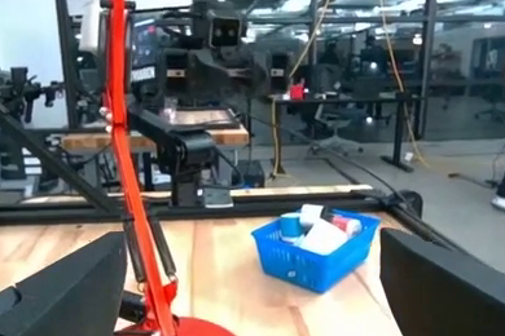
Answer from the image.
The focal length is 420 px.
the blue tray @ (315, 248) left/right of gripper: Right.
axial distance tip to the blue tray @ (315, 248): 34.5 centimeters.
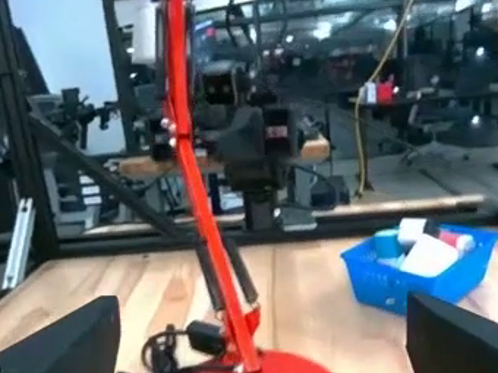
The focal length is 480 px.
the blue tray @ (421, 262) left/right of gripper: Right.
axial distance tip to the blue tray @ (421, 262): 34.6 centimeters.
